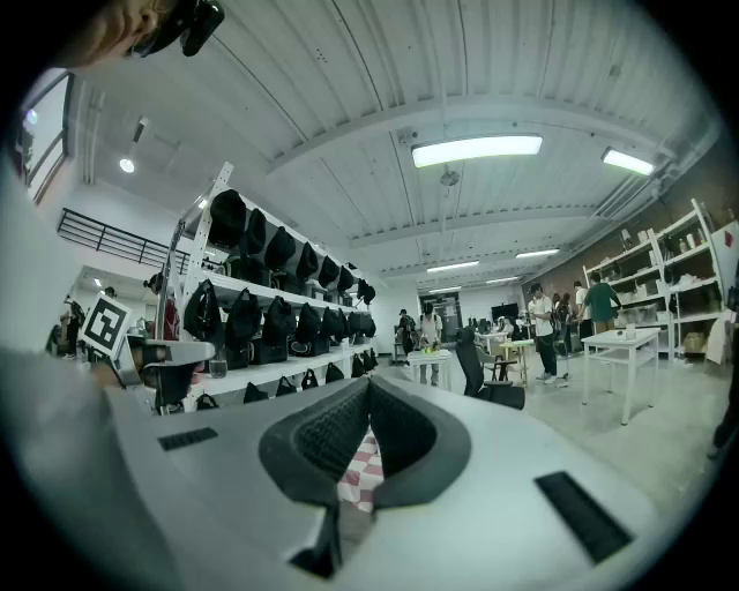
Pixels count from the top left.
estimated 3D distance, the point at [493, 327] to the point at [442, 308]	1.54 m
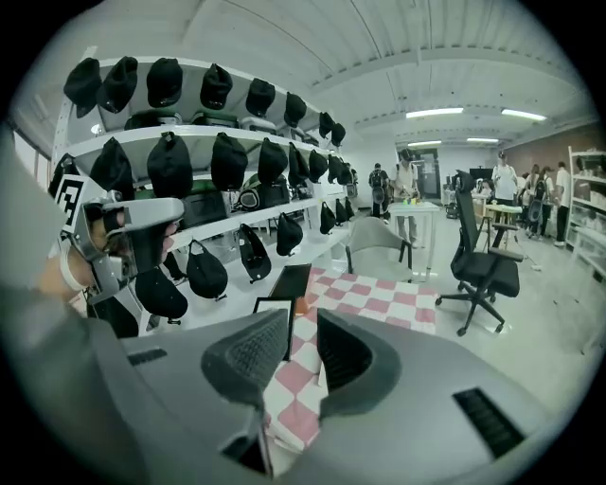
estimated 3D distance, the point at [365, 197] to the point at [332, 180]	3.68 m
